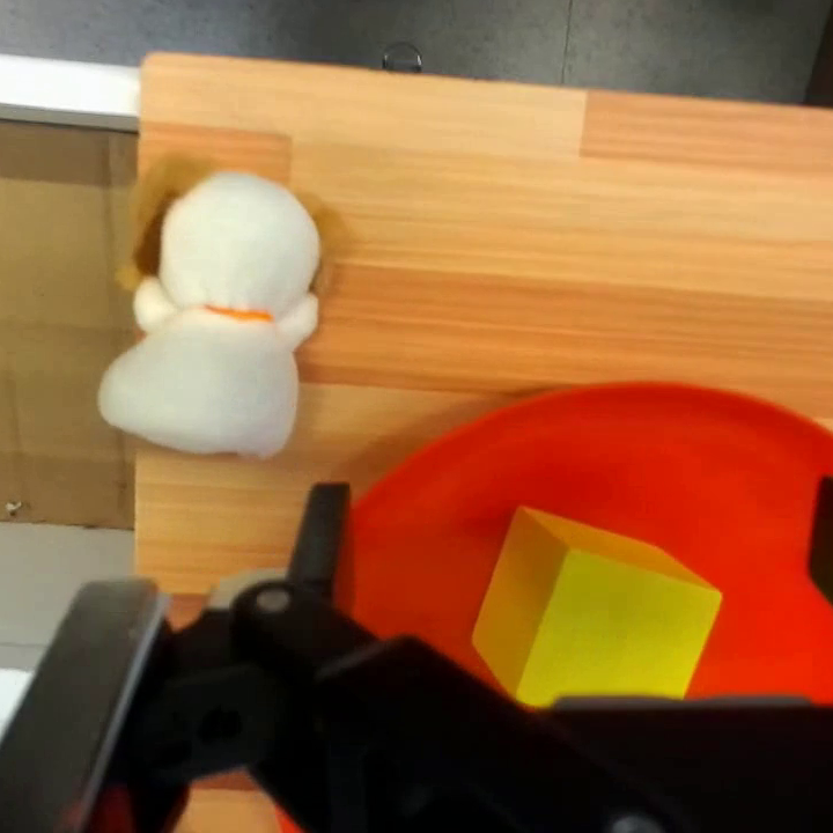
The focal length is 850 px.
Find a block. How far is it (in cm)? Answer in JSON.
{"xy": [621, 614], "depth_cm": 19.8}
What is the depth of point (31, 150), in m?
0.29
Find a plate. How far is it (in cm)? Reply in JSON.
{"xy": [685, 456], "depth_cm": 24.2}
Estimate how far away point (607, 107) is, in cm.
22.9
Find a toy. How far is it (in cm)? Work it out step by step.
Location: (216, 348)
Edge pixels: (181, 452), (271, 182)
Span in pixels = √((271 - 181)² + (452 - 182)²) = 285 px
Physical span ≈ 7.2 cm
Distance = focal length · physical span / span in pixels = 850 · 7.2 / 285 = 21.5 cm
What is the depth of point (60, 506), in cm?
33.3
